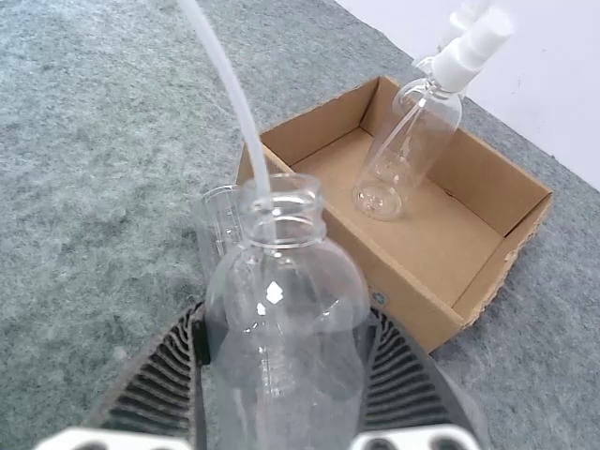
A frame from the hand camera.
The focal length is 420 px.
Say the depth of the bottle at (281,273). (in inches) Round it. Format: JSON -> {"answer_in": 5}
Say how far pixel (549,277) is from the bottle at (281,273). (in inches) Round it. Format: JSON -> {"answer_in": 11}
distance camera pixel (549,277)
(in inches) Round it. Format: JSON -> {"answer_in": 13}
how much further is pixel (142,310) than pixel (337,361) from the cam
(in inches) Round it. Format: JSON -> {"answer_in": 4}
